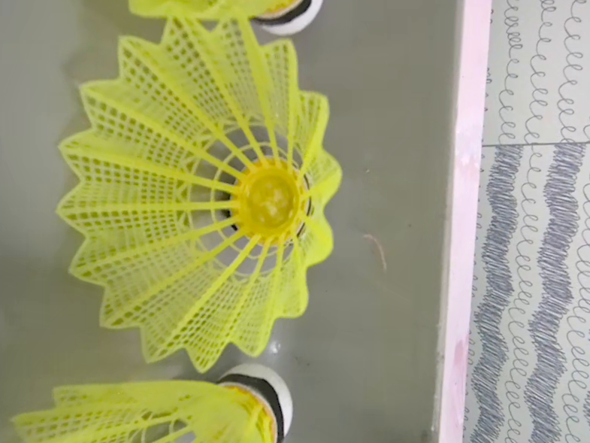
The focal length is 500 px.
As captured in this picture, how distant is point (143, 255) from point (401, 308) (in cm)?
8.7

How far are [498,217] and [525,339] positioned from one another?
0.125 metres

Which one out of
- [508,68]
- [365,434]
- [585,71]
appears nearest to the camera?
[365,434]

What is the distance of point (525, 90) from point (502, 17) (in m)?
0.075

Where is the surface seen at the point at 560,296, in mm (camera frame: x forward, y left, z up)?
(521, -270, -74)

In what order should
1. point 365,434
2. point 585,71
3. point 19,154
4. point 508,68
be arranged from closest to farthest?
point 19,154
point 365,434
point 585,71
point 508,68

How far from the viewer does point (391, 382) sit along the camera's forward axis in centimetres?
16.9

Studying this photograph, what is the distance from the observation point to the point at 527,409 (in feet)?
1.775

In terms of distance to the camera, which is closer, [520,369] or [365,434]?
[365,434]

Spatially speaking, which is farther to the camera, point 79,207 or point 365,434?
point 365,434

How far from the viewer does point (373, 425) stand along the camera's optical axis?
172mm

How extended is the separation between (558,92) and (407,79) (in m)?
0.425

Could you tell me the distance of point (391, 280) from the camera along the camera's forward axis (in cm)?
16.7

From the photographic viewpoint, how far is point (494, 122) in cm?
54.9

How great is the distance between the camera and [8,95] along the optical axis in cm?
9.7

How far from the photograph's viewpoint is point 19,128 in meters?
0.099

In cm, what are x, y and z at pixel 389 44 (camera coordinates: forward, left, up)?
(16.4, -2.9, 5.1)

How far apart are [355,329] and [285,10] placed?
0.097 meters

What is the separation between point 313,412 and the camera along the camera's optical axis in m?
0.180

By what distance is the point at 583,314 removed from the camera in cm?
51.0

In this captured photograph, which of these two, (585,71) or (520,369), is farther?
(520,369)

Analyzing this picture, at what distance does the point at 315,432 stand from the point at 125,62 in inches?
5.21

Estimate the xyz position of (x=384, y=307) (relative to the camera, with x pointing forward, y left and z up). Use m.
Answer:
(0.169, -0.030, -0.028)
